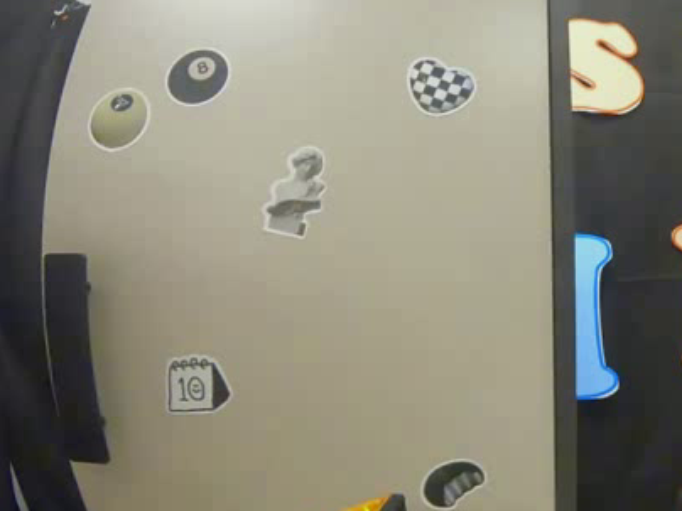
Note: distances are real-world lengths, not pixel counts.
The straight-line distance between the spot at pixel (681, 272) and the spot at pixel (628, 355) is 18.1 cm.
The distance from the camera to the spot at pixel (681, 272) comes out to 74.5 cm.
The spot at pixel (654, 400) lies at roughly 73.5 cm from the camera.
